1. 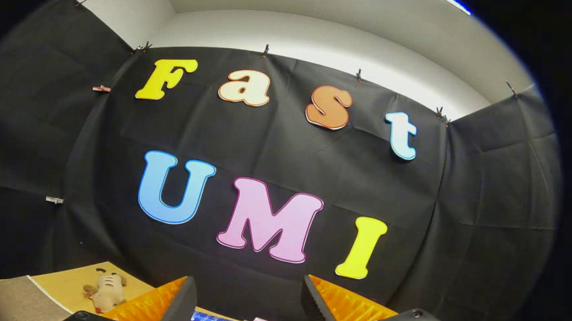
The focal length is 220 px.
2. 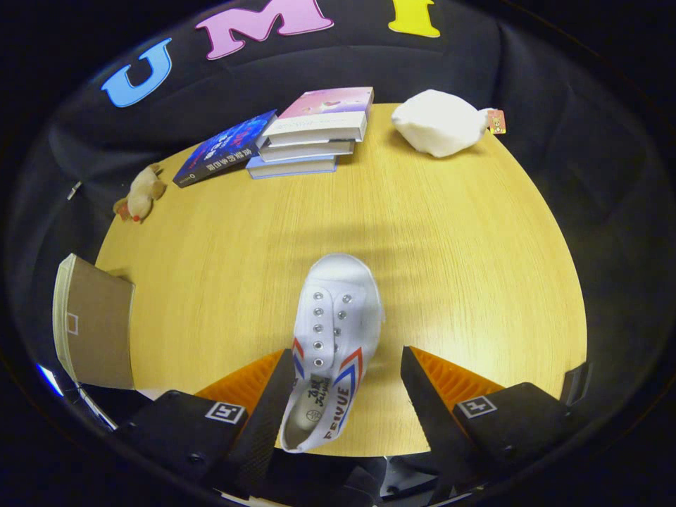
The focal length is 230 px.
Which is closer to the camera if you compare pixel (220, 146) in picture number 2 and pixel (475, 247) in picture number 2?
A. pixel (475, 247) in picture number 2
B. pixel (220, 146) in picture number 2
A.

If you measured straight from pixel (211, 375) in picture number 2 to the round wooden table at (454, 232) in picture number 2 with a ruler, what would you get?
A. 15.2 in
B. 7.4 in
A.

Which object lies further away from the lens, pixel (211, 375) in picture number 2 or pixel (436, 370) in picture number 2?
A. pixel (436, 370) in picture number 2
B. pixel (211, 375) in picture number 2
B.

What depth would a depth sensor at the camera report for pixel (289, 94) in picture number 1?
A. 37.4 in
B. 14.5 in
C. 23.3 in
A.

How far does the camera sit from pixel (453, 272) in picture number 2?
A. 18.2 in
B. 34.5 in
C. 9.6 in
C.

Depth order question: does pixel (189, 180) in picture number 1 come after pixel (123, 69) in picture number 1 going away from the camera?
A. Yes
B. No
B.

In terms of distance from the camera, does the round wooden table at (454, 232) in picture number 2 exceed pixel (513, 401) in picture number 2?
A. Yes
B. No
A.

